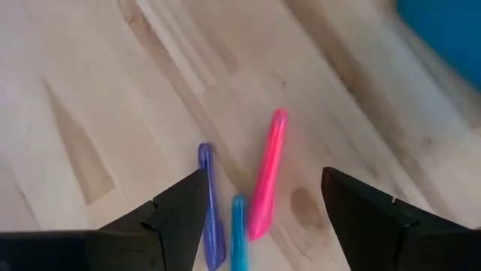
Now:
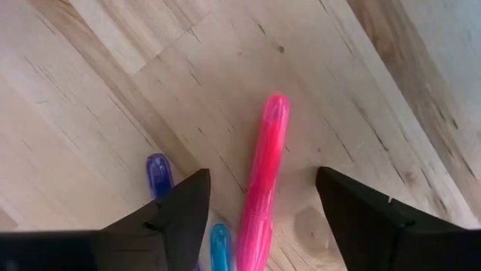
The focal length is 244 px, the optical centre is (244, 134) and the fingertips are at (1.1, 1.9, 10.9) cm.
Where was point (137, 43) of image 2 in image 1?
[203, 79]
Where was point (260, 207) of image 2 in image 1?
[266, 191]
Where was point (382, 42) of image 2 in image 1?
[347, 81]
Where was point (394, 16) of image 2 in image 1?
[353, 66]
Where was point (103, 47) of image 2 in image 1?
[185, 80]
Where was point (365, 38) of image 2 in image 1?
[337, 78]
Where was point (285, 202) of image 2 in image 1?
[283, 182]
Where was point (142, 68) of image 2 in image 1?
[204, 92]
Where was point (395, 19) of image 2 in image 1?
[354, 67]
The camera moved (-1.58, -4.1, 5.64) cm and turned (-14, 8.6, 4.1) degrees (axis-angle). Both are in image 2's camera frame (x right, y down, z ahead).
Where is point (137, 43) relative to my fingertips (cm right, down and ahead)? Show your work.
Same point in image 1: (203, 79)
Lens distortion: small
Without the rotation = (203, 79) rotated by (14, -8.6, -4.1) degrees = (151, 12)
Shift in y = 12 − 43 = -31 px
Pixels from centre = 12 − 134 = -122 px
Depth = (focal length × move down − pixels from centre × move ahead) / shift = (244 × (-4.1) − (-122) × 5.64) / (-31) = (-1000.4 − (-688.08)) / (-31) = -312.32 / (-31) = 10.1 cm
Right of the camera = (x − centre x) × depth / focal length = (137 − 244) × 10.1 / 244 = -4.4 cm
Down from the camera = (y − centre y) × depth / focal length = (43 − 134) × 10.1 / 244 = -3.8 cm
Offset = (right, down, depth) − fingertips = (-4.4, -3.8, 10.1) − (1.1, 1.9, 10.9) = (-5.5, -5.7, -0.8) cm
Between the fingers? no
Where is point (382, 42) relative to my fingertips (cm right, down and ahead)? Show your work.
Same point in image 1: (347, 81)
Lens distortion: small
Without the rotation = (347, 81) rotated by (14, -8.6, -4.1) degrees = (307, 12)
Shift in x = 307 − 382 = -75 px
Pixels from centre = 307 − 244 = 63 px
Depth = (focal length × move right − pixels from centre × move ahead) / shift = (244 × (-1.58) − 63 × 5.64) / (-75) = (-385.52 − 355.32) / (-75) = -740.84 / (-75) = 9.9 cm
Right of the camera = (x − centre x) × depth / focal length = (382 − 244) × 9.9 / 244 = 5.6 cm
Down from the camera = (y − centre y) × depth / focal length = (42 − 134) × 9.9 / 244 = -3.7 cm
Offset = (right, down, depth) − fingertips = (5.6, -3.7, 9.9) − (1.1, 1.9, 10.9) = (4.5, -5.6, -1.0) cm
Between the fingers? no
